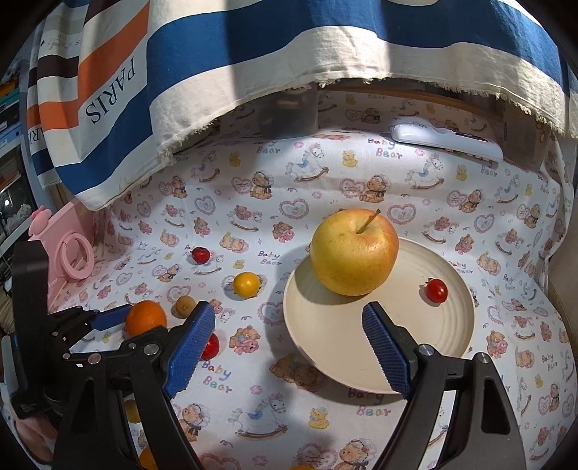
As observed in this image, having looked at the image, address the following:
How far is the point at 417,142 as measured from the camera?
0.186m

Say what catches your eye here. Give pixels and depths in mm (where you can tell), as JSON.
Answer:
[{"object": "cherry tomato", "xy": [436, 290], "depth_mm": 190}, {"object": "cream plate", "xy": [344, 343], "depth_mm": 179}, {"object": "white remote", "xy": [446, 141], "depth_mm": 171}, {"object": "yellow apple", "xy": [354, 251], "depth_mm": 180}, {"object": "ring", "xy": [74, 259]}]

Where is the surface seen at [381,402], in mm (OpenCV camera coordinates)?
(73, 126, 131)

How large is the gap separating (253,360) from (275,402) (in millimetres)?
45

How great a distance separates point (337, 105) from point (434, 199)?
199mm

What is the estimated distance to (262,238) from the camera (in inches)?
12.37

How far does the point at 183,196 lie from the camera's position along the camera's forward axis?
0.976 ft

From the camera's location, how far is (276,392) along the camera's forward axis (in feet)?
0.498

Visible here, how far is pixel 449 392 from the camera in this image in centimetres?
11.9

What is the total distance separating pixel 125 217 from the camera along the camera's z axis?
337 mm

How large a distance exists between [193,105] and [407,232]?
10.87 inches

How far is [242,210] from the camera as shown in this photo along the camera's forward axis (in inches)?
11.33

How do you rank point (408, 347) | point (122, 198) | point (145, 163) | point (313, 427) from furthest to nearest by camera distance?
point (122, 198) → point (145, 163) → point (313, 427) → point (408, 347)

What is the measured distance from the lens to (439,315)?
181mm

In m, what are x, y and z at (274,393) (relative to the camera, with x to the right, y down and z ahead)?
(-0.012, 0.122, 0.151)

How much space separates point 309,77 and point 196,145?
0.238 metres

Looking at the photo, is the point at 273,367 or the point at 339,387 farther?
the point at 273,367

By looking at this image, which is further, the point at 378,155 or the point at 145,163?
the point at 145,163
